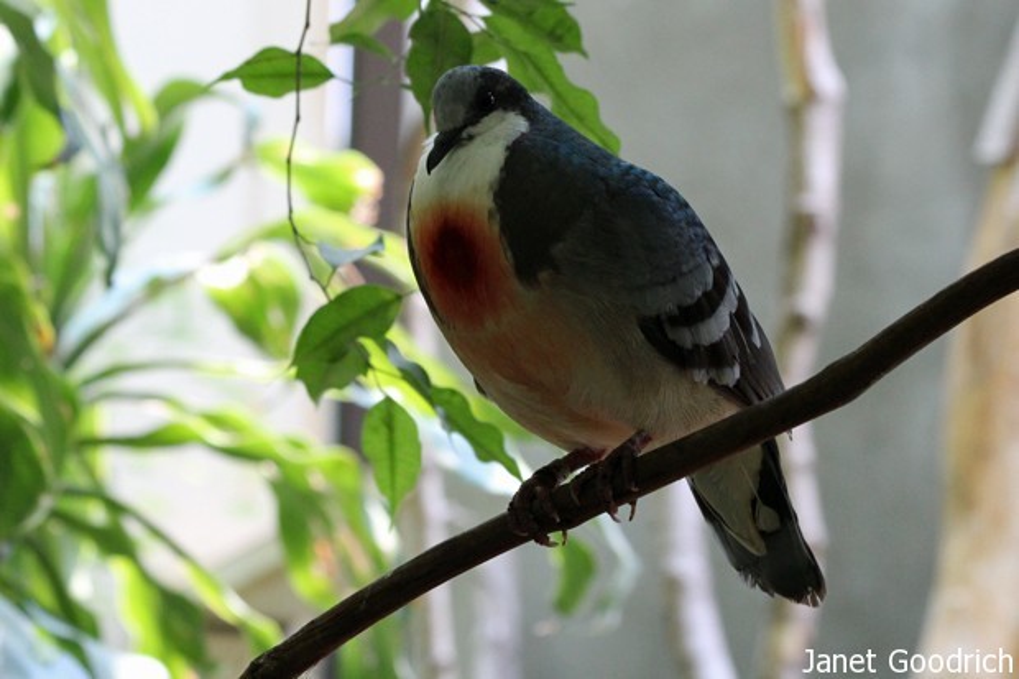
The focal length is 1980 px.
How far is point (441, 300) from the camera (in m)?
0.767
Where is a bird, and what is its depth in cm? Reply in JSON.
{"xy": [594, 313], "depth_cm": 75.8}
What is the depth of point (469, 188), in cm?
75.1
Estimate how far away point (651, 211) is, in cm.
78.4
